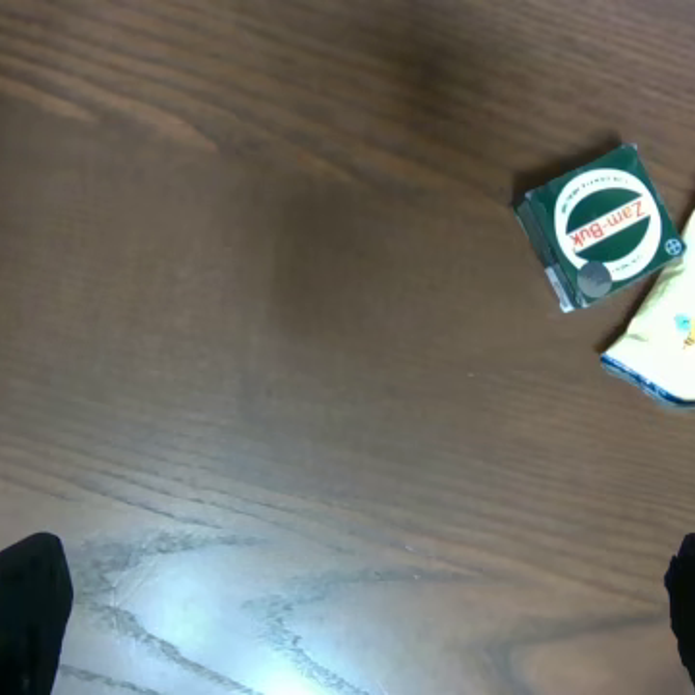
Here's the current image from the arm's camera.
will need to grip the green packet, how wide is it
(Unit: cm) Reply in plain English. The true width of the green packet is 6.7 cm.
